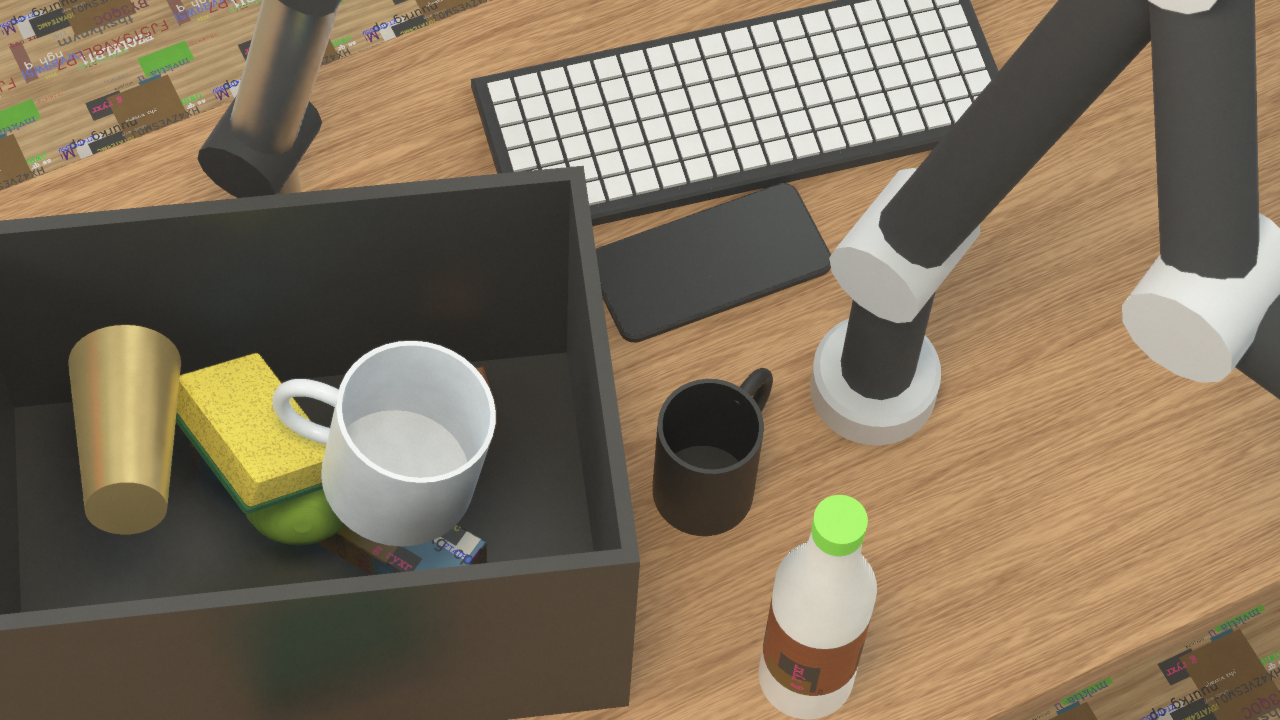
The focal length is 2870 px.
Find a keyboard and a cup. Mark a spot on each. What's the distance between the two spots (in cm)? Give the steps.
Keyboard: at (741, 102), depth ≈ 197.8 cm
Cup: at (125, 424), depth ≈ 162.8 cm
Offset in the image plane ≈ 42.1 cm
Depth offset = 197.8 - 162.8 = 35.0 cm
Distance = √(offset in the image plane² + depth offset²) = √(42.1² + 35.0²) = 54.7 cm
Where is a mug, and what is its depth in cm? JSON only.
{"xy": [709, 441], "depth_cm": 186.1}
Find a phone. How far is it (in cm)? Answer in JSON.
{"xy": [710, 262], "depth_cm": 192.7}
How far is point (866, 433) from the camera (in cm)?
185.7
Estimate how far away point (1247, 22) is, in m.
1.347
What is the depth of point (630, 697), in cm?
178.7
